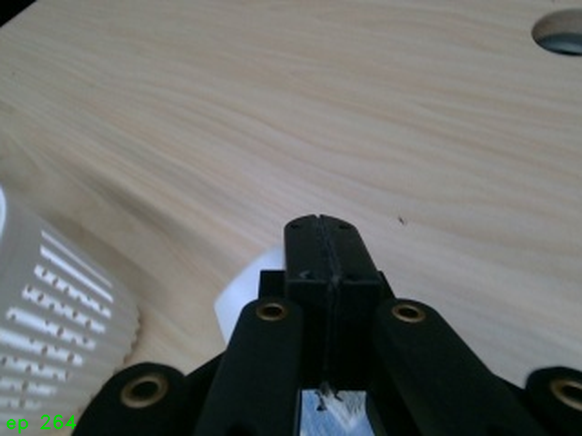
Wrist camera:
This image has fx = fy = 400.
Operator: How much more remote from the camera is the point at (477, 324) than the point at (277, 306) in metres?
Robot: 0.105 m
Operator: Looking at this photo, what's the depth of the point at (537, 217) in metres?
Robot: 0.197 m
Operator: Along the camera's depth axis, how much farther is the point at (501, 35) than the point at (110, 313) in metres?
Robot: 0.090 m
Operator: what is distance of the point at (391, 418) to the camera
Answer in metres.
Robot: 0.065 m
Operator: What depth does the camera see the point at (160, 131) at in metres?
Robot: 0.292 m
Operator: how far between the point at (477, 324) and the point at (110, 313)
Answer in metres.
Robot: 0.166 m
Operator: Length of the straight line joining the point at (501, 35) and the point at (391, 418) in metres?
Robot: 0.287 m
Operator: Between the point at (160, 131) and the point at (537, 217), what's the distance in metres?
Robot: 0.247 m
